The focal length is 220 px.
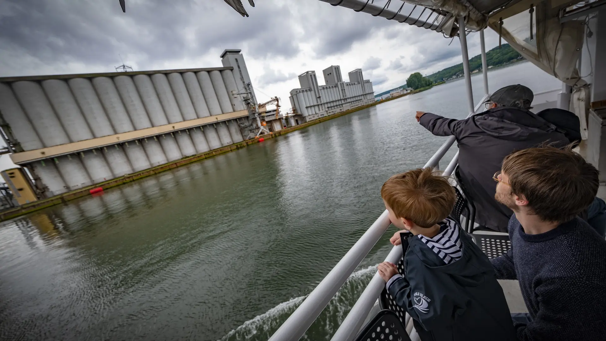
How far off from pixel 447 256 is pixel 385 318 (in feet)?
1.00

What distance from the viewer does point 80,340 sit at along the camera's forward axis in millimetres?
2990

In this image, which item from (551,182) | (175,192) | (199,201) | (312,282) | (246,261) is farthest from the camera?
(175,192)

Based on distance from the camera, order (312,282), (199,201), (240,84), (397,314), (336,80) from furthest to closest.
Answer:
1. (336,80)
2. (240,84)
3. (199,201)
4. (312,282)
5. (397,314)

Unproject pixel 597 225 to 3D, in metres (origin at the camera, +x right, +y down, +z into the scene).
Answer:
(1.38, 0.26, 1.02)

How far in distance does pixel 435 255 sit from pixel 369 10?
2451mm

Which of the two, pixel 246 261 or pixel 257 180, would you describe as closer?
pixel 246 261

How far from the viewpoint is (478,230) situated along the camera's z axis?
6.09ft

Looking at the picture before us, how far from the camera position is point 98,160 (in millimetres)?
20375

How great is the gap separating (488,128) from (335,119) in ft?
123

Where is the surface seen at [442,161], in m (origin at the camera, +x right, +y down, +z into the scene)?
(3.71, -0.23, 5.80)

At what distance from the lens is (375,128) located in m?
15.8

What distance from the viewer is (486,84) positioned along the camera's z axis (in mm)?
4539

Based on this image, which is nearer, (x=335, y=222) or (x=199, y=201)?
(x=335, y=222)

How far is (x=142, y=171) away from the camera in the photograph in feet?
71.8

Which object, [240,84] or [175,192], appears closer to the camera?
[175,192]

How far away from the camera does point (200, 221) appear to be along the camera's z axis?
6.06 metres

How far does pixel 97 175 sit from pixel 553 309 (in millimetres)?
28049

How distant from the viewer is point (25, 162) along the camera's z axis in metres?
16.9

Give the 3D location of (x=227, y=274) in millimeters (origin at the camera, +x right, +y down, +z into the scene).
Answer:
(-1221, 1679, 3502)

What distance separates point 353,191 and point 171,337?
4.29 m

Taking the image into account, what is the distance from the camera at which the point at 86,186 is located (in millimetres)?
19812

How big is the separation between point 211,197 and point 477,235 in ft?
26.2
